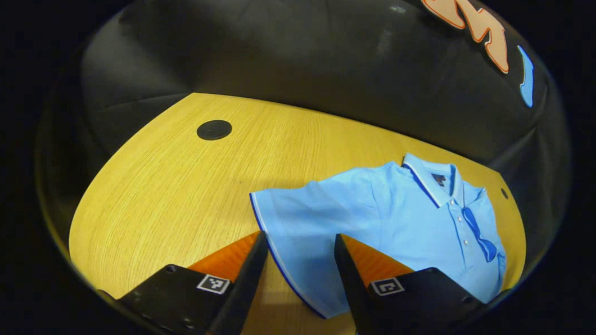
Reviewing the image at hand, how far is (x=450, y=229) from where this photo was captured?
17.3 centimetres

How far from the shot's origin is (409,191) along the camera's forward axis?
21.7cm

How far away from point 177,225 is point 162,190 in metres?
0.053

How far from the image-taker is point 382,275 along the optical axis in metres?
0.077

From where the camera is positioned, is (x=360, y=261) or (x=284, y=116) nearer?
(x=360, y=261)

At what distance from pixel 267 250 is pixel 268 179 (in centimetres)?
9.1

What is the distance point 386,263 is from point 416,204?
157 mm

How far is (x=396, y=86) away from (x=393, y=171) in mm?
195

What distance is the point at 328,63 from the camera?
0.264 meters

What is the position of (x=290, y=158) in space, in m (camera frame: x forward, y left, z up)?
(0.232, 0.009, 0.014)

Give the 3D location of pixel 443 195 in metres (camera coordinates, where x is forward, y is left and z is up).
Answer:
(0.212, -0.228, -0.051)

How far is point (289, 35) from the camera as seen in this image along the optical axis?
224 mm

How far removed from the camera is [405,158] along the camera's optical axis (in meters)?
0.268

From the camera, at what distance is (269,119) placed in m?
0.289

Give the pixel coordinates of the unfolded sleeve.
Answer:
(303, 229)

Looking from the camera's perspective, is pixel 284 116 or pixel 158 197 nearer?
pixel 158 197

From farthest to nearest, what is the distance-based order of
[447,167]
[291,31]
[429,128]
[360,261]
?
1. [429,128]
2. [447,167]
3. [291,31]
4. [360,261]

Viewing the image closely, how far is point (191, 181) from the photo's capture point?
176mm
